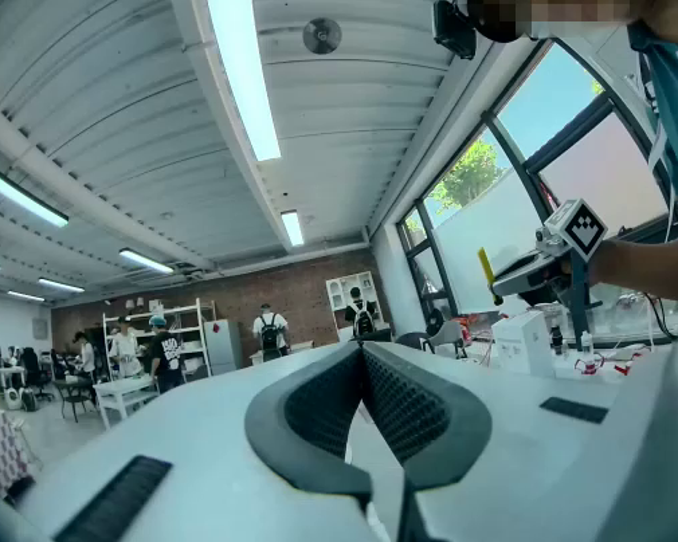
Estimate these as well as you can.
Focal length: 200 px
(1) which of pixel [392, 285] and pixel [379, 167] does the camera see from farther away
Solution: pixel [392, 285]
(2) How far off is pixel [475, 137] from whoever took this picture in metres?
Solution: 1.77
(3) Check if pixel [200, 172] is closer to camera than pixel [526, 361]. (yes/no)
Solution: No
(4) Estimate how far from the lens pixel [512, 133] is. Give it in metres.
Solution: 1.36
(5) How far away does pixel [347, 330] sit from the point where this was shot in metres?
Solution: 5.04
